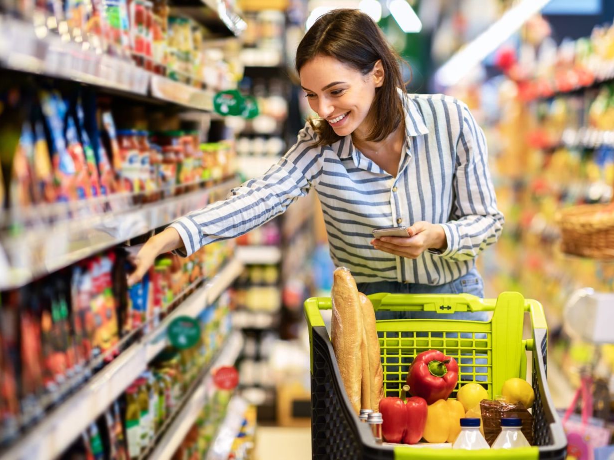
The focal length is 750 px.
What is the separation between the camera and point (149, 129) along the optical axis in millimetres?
2899

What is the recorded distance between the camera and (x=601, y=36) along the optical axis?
500 cm

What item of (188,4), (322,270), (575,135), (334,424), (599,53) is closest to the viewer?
(334,424)

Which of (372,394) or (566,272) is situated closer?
(372,394)

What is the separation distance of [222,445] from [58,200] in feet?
6.15

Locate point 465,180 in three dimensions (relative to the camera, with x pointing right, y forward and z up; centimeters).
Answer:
(43, 204, 14)

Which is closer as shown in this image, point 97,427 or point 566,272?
point 97,427

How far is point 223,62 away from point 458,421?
8.17ft

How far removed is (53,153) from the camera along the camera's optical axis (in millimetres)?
1735

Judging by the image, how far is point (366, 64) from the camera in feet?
6.30

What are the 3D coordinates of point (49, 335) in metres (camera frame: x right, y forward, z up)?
(-0.55, 1.61, -0.23)

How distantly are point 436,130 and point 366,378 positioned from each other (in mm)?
752

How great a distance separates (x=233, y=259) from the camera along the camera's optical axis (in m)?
4.04

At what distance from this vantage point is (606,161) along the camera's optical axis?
5.05 meters

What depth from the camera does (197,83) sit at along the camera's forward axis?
3019mm

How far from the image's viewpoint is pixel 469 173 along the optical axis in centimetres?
203

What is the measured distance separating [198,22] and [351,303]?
2273mm

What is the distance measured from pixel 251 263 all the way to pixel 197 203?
287cm

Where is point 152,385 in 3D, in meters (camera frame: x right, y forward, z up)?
(-0.52, 2.50, -0.52)

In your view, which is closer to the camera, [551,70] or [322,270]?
[551,70]

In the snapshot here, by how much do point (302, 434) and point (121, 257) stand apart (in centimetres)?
287

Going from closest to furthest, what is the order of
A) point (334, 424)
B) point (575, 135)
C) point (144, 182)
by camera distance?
1. point (334, 424)
2. point (144, 182)
3. point (575, 135)

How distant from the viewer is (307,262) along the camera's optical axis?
28.9ft
